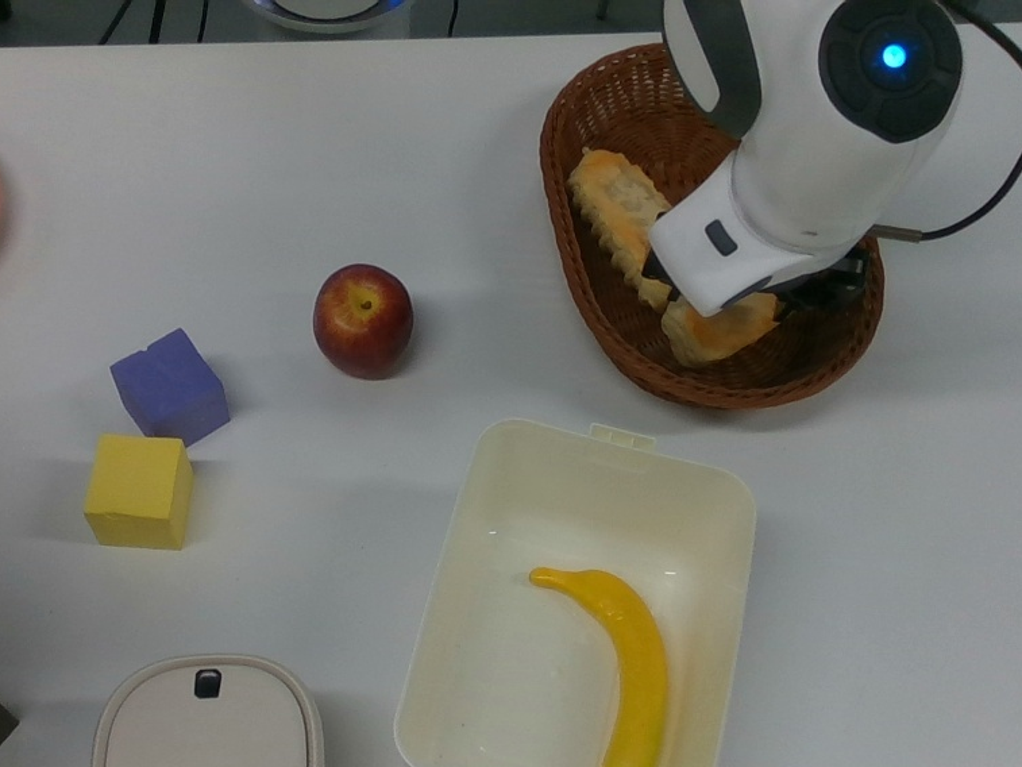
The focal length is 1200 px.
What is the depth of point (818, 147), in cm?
58.1
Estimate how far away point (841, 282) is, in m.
0.800
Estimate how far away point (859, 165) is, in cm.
57.8
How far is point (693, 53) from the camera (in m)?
0.632
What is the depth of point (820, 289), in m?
0.847
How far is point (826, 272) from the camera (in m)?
0.804
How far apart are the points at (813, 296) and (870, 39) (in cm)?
30.9
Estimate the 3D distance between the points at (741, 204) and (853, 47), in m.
0.137
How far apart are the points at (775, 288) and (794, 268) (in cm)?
7.1
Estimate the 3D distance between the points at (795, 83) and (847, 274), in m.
0.254
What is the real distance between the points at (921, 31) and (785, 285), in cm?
22.6
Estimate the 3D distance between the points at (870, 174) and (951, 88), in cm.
5.1
